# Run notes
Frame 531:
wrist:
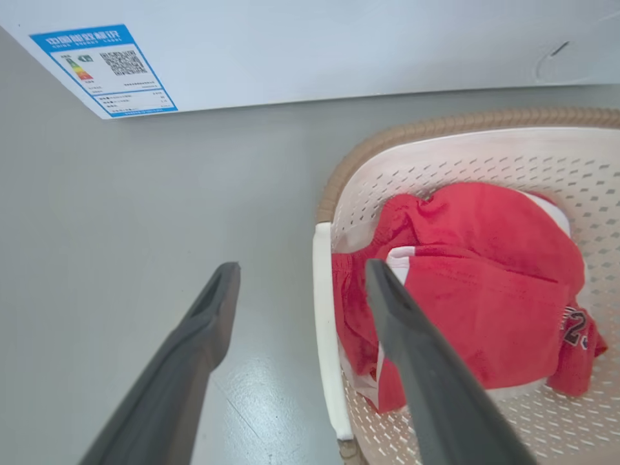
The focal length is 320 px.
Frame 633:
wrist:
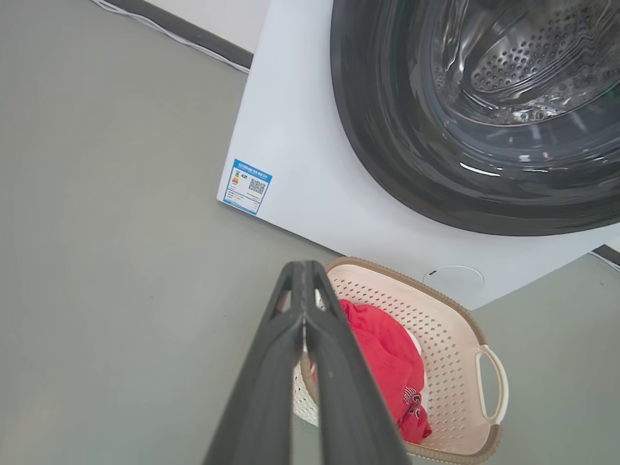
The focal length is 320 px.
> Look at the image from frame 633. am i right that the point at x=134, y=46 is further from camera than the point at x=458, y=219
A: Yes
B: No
A
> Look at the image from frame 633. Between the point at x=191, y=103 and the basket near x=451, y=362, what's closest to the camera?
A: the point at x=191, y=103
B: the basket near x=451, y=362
B
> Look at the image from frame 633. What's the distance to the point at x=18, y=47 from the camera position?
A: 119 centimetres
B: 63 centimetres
B
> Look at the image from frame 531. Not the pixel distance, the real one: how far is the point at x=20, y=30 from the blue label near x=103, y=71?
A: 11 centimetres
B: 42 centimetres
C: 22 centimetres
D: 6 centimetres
D
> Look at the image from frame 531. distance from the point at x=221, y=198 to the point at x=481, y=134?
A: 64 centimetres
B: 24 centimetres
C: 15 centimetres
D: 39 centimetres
B
